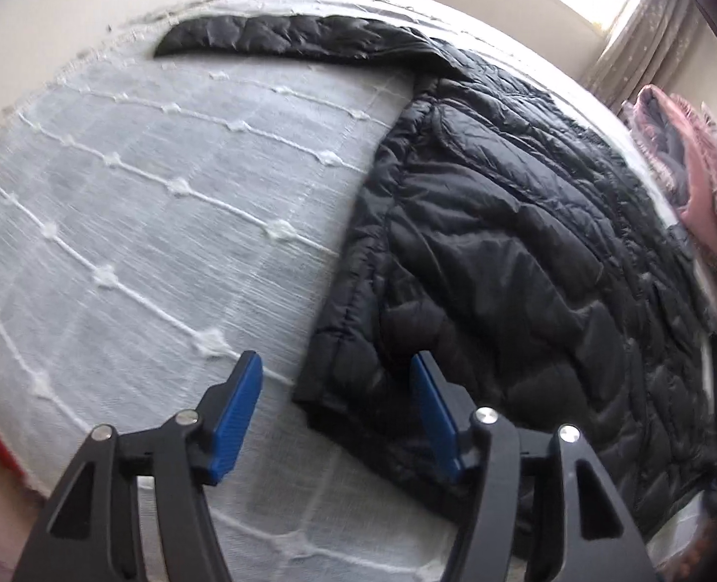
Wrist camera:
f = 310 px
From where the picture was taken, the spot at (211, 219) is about 5.7 inches away.
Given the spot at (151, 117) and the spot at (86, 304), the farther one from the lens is the spot at (151, 117).
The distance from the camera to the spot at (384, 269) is 5.7 inches.
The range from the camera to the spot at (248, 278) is 5.4 inches.
